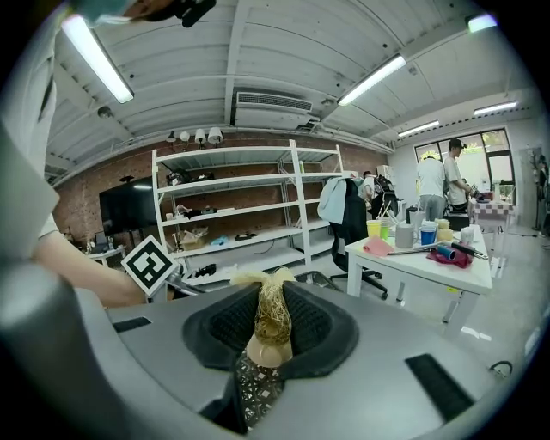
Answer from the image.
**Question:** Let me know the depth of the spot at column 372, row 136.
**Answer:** 2.840 metres.

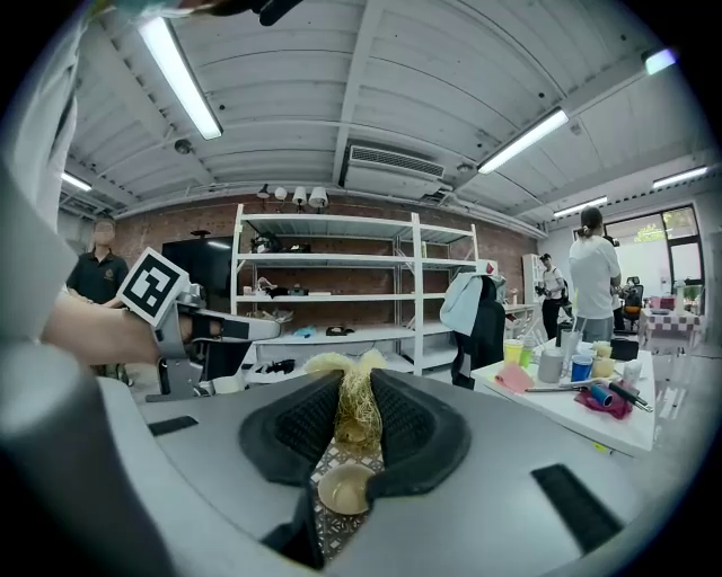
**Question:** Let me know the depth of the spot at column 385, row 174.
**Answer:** 1.961 metres.

